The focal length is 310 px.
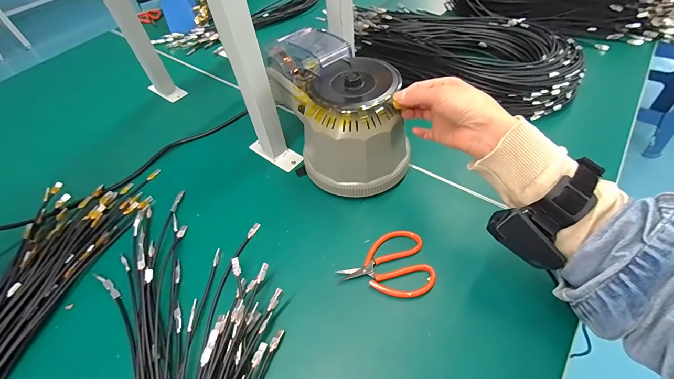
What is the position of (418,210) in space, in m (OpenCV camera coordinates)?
(0.115, 0.031, 0.439)

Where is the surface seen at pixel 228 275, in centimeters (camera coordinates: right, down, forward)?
(-13.8, 11.0, 39.9)

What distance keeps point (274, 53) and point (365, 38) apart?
0.251m

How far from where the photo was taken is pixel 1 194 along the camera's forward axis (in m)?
0.465

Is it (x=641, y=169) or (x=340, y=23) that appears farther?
(x=641, y=169)

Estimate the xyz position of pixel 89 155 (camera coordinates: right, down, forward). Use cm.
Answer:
(-44.0, -5.9, 55.8)

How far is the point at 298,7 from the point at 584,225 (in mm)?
872

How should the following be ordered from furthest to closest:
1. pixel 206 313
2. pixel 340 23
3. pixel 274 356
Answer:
pixel 340 23, pixel 206 313, pixel 274 356

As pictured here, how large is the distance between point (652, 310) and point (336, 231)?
0.312 m

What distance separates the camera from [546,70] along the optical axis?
19.74 inches

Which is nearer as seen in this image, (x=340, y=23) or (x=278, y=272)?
(x=278, y=272)

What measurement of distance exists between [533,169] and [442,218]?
153 mm

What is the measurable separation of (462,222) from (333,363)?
235 mm

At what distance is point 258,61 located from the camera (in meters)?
0.397

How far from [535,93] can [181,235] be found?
59.6cm

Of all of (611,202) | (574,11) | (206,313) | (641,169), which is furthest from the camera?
(641,169)

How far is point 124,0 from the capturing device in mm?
537

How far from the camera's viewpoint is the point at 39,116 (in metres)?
0.572

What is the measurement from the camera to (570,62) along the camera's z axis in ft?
1.701

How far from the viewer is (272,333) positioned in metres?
0.346

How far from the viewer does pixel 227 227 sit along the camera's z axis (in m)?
0.447

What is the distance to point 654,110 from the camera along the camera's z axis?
1.372m

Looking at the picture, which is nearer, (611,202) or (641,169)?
(611,202)
